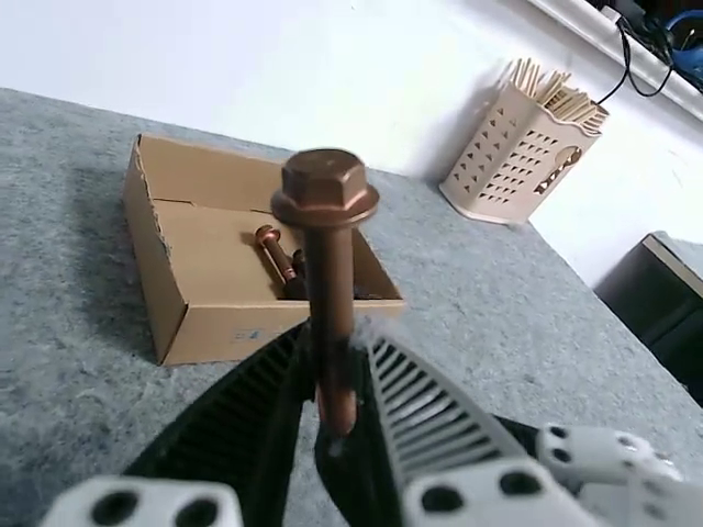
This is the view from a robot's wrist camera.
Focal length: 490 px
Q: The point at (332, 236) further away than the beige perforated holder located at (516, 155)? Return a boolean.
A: false
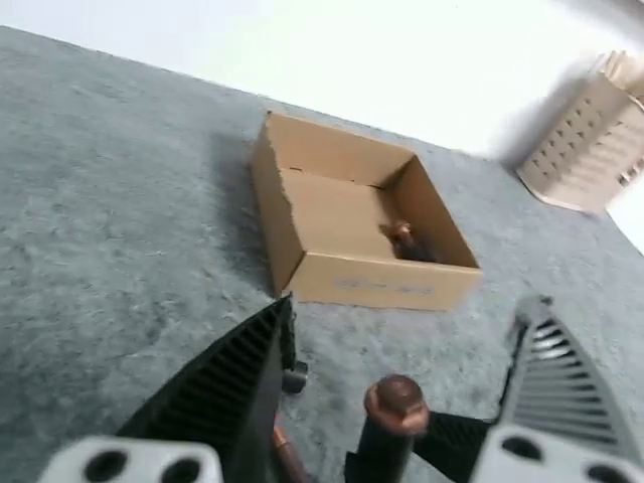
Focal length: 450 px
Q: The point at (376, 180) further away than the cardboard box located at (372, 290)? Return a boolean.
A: true
